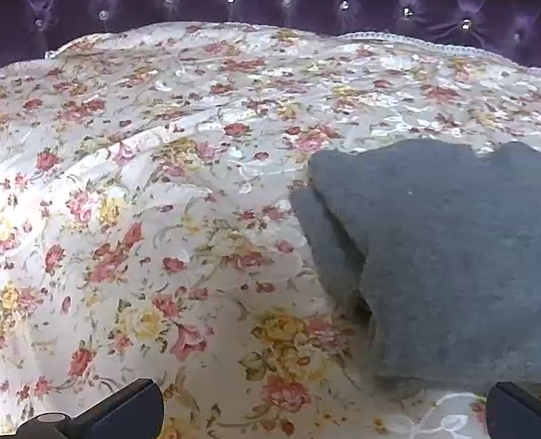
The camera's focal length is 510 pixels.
<question>How far is the point at (339, 325) from me, looking through this camera (cm)?</question>
<answer>Around 26.7 cm.</answer>
<question>How far is the point at (359, 428) from me, looking through this camera (cm)?</question>
<answer>Around 22.4 cm.</answer>
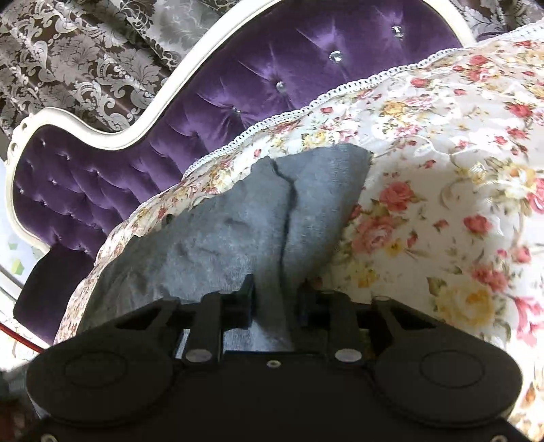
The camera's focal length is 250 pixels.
<question>How far is the point at (331, 266) from me, looking through this camera (cm)?</question>
<answer>Around 13.9 cm.</answer>
<question>How far is the point at (73, 307) from me, looking through this camera (cm)?</question>
<answer>Around 47.8 cm.</answer>
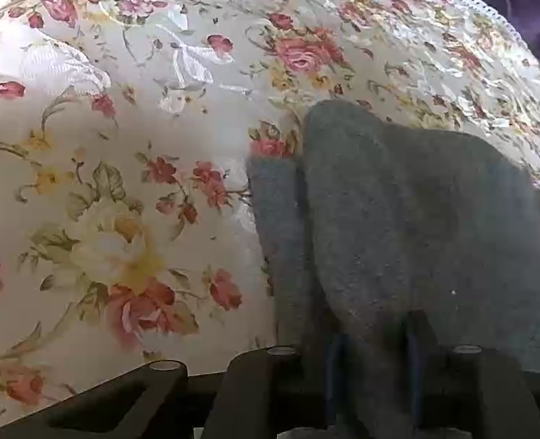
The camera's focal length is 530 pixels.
<question>How far is the point at (20, 299) from me, looking through this camera (cm)?</question>
<answer>Around 11.5 cm.</answer>
<question>How far is the point at (130, 321) from me, looking through this camera (cm)?</question>
<answer>Around 12.5 cm.</answer>
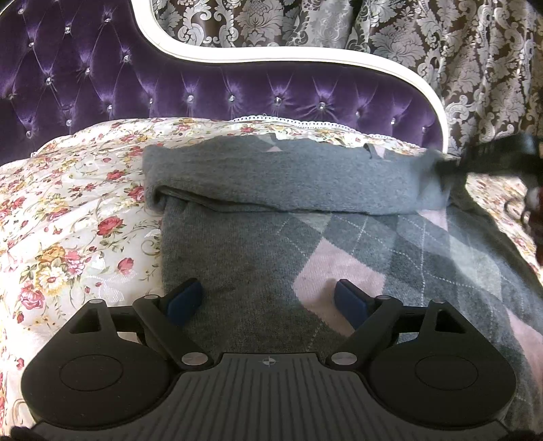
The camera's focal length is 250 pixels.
<question>How far is the point at (179, 191) from me, looking through this camera (cm)?</question>
<answer>Around 18.1 cm.</answer>
<question>How far is the point at (282, 276) from me, looking through this camera (cm)?</question>
<answer>Around 14.1 cm.</answer>
